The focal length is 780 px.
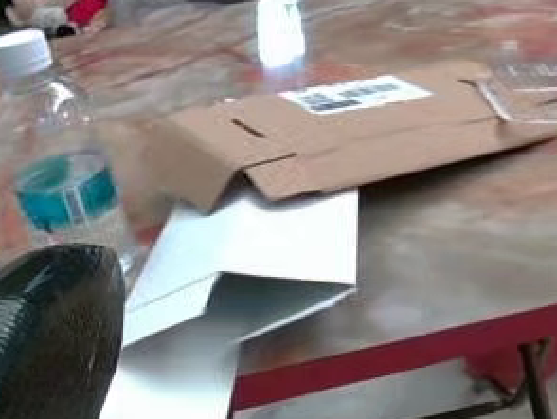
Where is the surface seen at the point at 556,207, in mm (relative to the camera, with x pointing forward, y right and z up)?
(420, 155, 1)

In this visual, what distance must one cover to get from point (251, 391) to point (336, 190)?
132mm

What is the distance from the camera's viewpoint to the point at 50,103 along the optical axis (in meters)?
0.392

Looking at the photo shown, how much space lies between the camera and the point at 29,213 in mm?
405

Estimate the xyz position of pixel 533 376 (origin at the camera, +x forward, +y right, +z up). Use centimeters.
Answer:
(90.4, 30.6, -20.0)

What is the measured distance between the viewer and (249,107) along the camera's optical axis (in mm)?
519

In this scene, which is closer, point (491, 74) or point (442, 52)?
point (491, 74)

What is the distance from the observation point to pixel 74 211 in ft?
1.322

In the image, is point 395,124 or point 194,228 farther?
point 395,124

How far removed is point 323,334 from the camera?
35.2cm

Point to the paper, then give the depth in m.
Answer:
(211, 291), 0.354 m

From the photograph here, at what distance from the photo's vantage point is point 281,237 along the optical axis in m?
0.378

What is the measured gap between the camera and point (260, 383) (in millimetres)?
339

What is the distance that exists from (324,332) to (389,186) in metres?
0.155

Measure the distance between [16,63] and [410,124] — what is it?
23.6 cm

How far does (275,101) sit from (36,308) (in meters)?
0.466

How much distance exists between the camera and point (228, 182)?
420 millimetres

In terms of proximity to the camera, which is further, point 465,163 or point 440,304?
point 465,163
